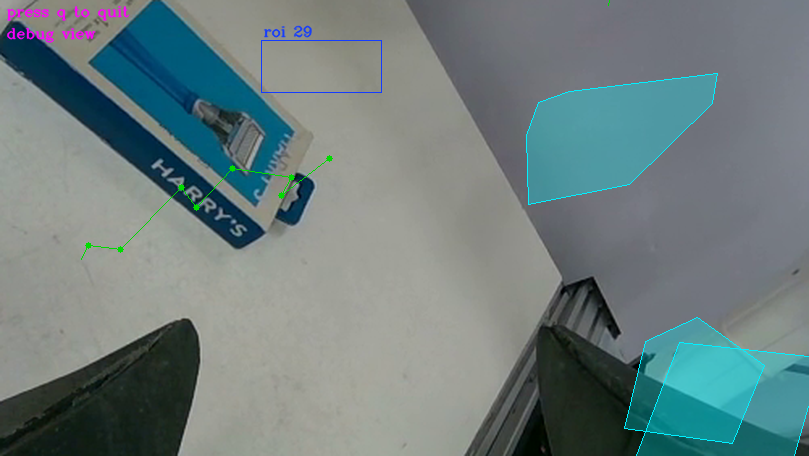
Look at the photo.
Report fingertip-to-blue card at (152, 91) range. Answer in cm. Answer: Approximately 31.3 cm.
